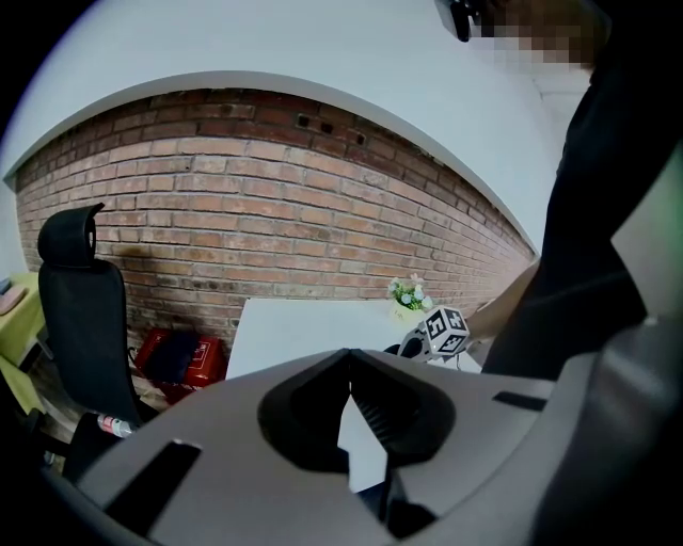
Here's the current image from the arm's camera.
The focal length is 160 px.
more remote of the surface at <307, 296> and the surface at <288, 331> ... the surface at <307, 296>
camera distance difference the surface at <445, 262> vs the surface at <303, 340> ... 38.9cm
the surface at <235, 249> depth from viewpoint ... 49.0cm
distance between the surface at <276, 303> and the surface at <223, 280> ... 22.0cm
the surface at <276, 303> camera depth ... 59.1cm
